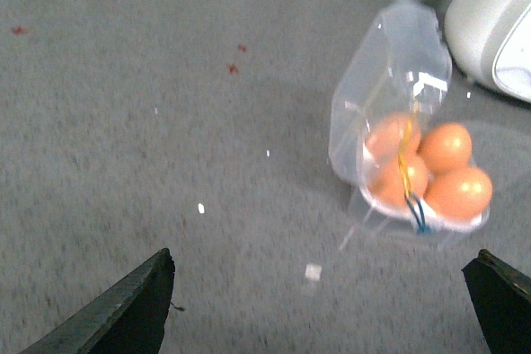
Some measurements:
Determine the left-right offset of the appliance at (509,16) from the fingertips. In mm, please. 235 mm to the right
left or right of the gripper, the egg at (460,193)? right
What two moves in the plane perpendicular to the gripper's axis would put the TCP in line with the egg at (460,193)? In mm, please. 111 mm to the right and 57 mm down
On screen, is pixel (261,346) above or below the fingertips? below
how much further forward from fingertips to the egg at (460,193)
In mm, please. around 133 mm
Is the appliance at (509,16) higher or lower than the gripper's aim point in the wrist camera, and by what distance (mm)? 37 mm up
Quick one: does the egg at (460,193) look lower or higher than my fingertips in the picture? higher
